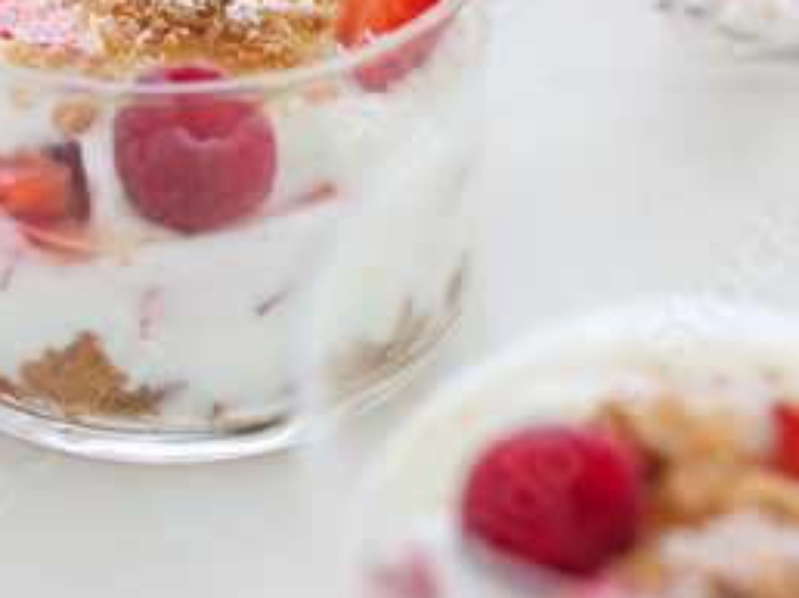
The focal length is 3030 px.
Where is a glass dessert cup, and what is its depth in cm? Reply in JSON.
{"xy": [103, 264], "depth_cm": 40.0}
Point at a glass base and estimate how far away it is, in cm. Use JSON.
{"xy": [153, 441], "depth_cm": 42.1}
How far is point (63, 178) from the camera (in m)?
0.402
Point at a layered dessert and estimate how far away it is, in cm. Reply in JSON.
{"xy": [165, 134], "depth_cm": 39.1}
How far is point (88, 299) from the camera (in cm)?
40.4
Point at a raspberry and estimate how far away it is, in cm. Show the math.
Position in the image: (555, 497)
Edges: (462, 497), (639, 497)
Apparent size = 639 - 462 = 177 px
Real size: about 1.9 cm
Depth = focal length * real size / apparent size = 3030 * 1.9 / 177 = 32.5 cm
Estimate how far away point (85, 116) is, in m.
0.395
